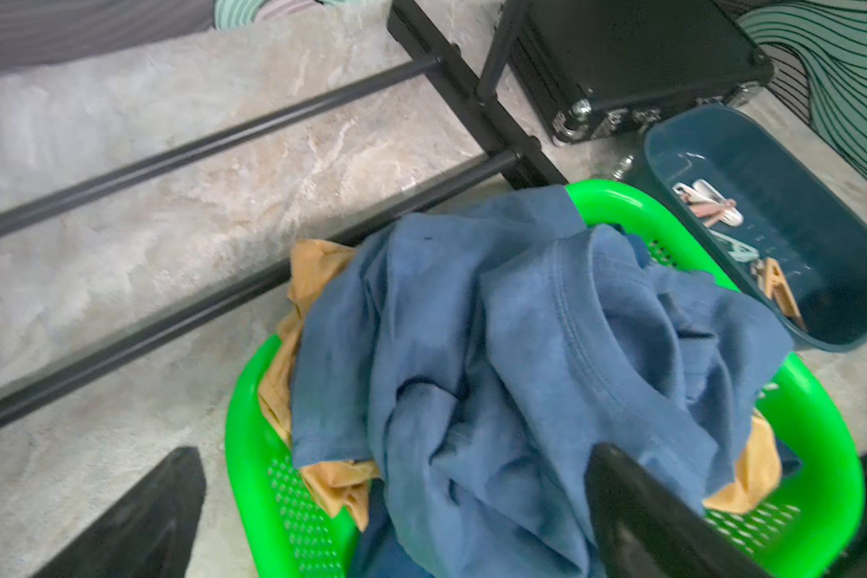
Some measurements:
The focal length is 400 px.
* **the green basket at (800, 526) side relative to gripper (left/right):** right
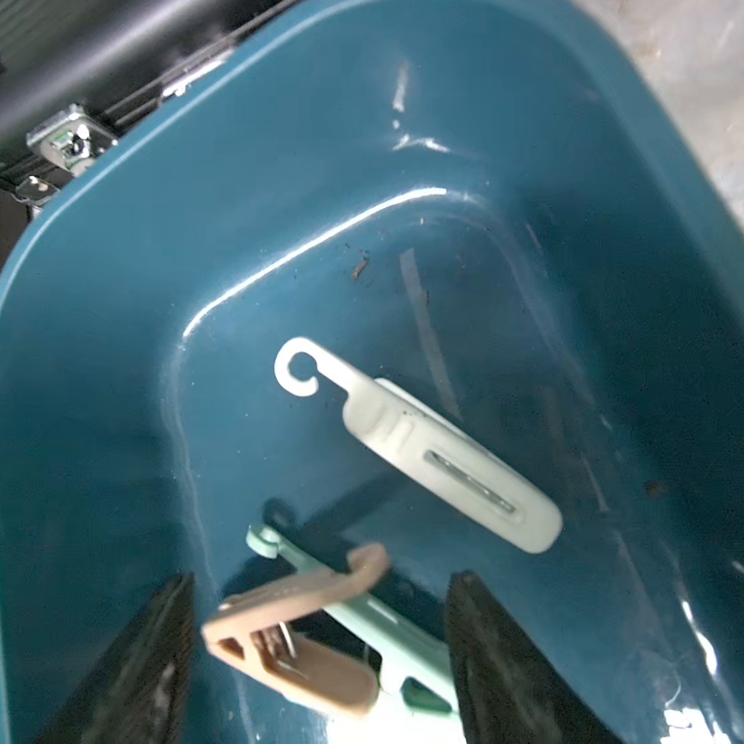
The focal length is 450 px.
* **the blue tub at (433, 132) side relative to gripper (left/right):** right
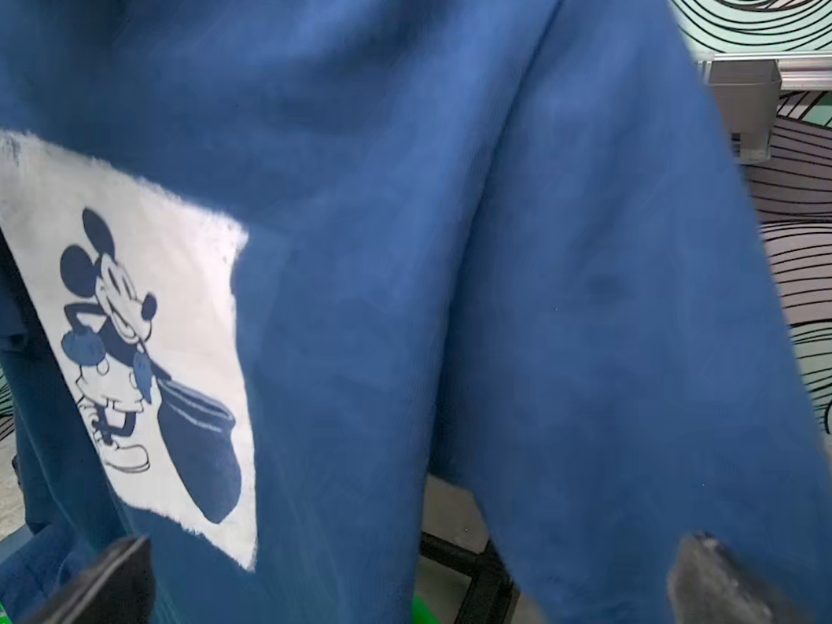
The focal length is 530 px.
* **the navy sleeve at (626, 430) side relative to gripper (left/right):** right
